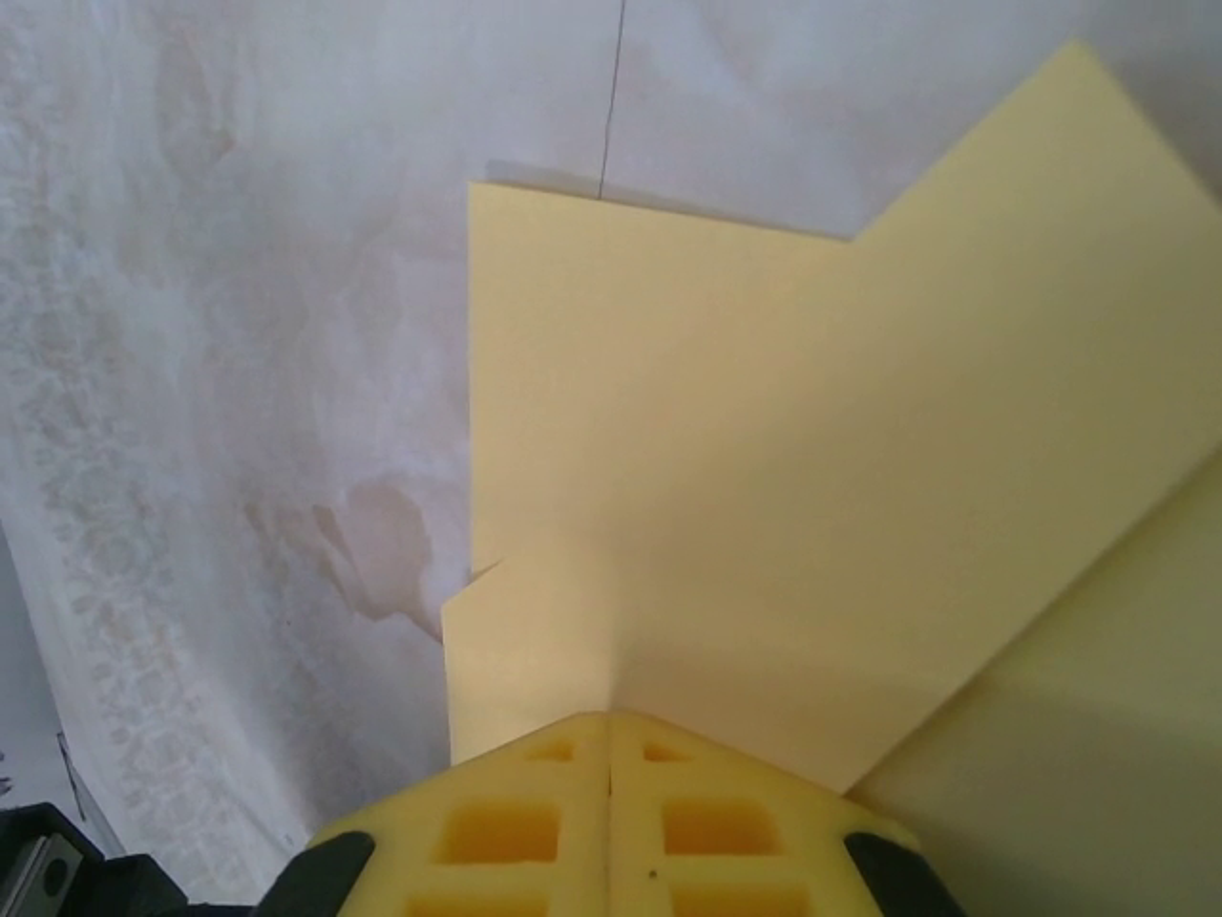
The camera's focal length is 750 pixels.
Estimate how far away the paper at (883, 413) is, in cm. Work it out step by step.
True size ≈ 3.0 cm
Opposite edges: (793, 314), (1051, 598)
Size in pixels = sqrt((1051 - 793)^2 + (598 - 314)^2) = 384 px
Distance = focal length * true size / size in pixels = 750 * 3.0 / 384 = 5.9 cm
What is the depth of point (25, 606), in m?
0.506
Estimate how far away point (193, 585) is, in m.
0.206
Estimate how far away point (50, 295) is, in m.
0.242
